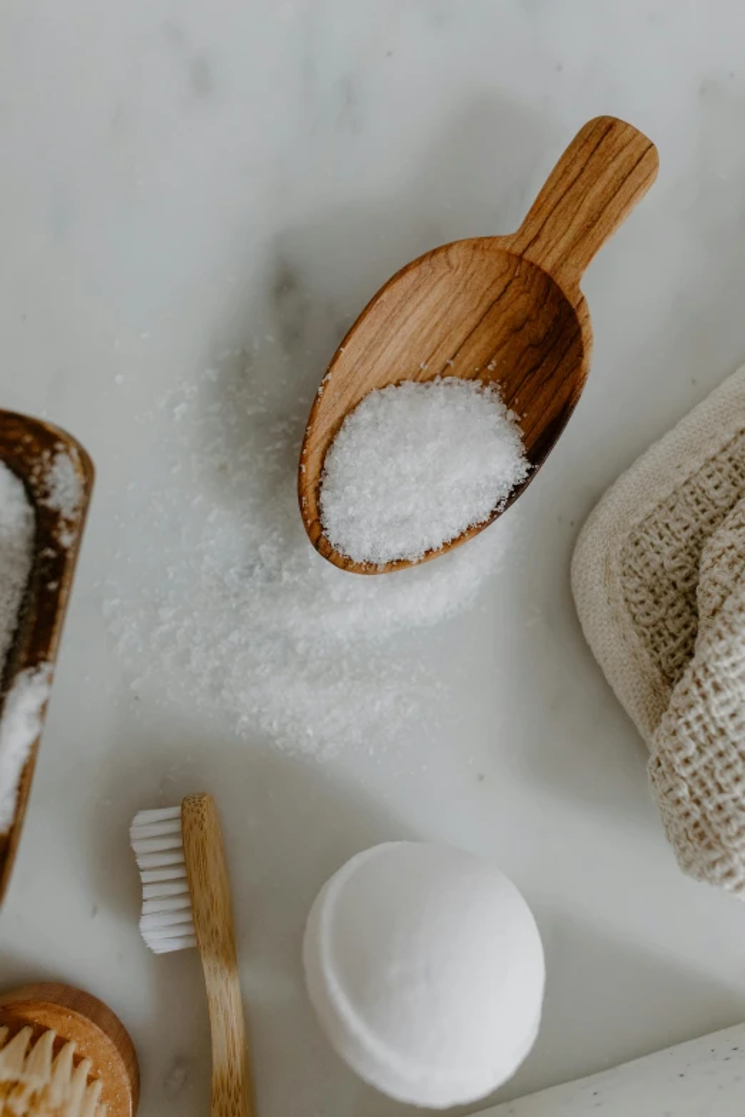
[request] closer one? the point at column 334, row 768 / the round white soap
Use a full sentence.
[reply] In the comparison between the point at column 334, row 768 and the round white soap, the closer to the camera is the round white soap.
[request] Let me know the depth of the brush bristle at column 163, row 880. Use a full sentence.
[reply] Relative to the camera, the brush bristle at column 163, row 880 sits at a depth of 26.4 centimeters.
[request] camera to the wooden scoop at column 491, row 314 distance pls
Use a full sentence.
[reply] Along the camera's viewing axis, the wooden scoop at column 491, row 314 is 26.6 centimeters out.
